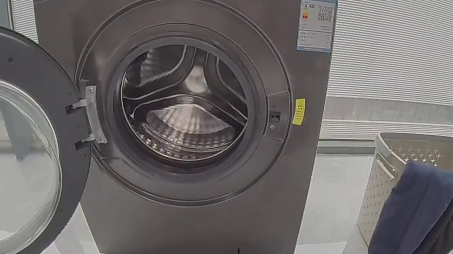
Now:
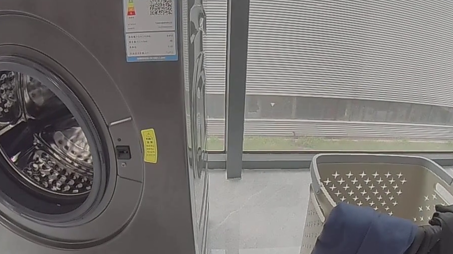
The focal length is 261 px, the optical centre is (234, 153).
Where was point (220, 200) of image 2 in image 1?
hidden
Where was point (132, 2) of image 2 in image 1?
[306, 9]
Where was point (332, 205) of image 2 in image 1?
[403, 162]
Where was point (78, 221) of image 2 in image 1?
[210, 179]
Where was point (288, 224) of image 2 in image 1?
[341, 196]
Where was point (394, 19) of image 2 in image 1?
[420, 25]
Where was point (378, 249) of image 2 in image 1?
[438, 191]
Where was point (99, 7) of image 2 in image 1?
[281, 8]
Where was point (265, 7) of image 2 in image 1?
hidden
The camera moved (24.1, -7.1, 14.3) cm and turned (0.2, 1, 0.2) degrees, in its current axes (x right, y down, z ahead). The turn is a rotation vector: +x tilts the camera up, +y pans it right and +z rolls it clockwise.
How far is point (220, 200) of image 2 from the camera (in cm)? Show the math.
Same point in image 1: hidden, so can't triangulate
Estimated depth ≈ 103.3 cm
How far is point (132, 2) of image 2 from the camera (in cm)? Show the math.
Same point in image 1: (306, 9)
Lens distortion: too large to triangulate
Estimated depth ≈ 27.5 cm
